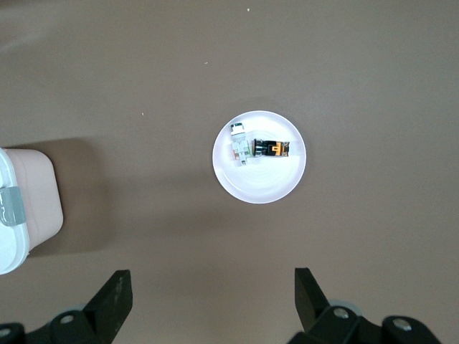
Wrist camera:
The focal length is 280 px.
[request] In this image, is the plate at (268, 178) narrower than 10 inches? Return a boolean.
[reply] True
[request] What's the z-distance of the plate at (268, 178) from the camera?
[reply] Approximately 57 centimeters.
